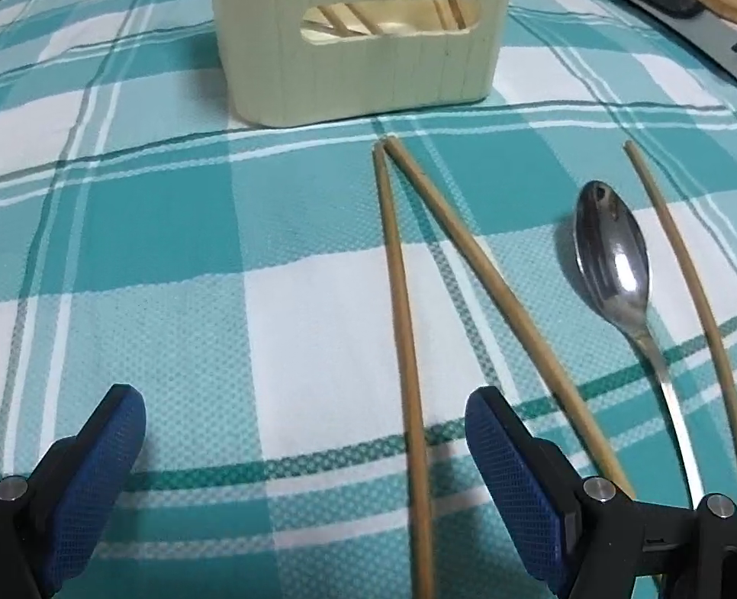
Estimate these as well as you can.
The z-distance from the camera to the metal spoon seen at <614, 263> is 17.1 cm.
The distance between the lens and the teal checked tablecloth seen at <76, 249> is 17.5 cm.
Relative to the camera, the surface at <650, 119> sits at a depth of 27.5 cm.
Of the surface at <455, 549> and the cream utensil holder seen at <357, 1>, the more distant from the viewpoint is the cream utensil holder seen at <357, 1>.
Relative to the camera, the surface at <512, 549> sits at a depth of 12.2 cm.
